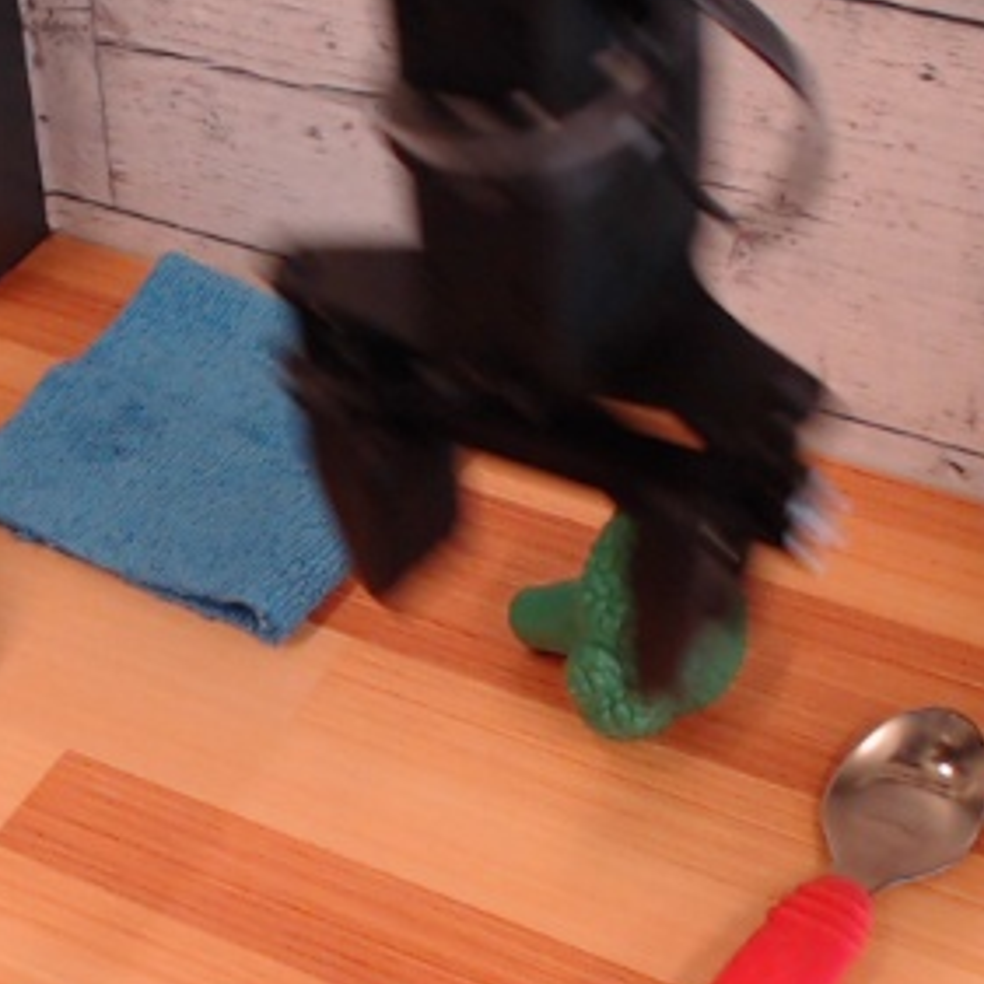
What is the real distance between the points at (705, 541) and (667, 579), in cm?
1.3
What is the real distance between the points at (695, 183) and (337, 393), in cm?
6.9
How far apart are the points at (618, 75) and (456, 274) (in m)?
0.04
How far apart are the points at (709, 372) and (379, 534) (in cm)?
7.6
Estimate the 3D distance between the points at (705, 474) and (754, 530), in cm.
1.3
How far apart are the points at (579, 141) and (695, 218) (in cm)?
5.5
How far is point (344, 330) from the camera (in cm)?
37.1
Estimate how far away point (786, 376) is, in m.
0.33
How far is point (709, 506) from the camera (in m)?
0.34
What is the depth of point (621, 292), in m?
0.34
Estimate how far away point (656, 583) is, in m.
0.35
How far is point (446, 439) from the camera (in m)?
0.37
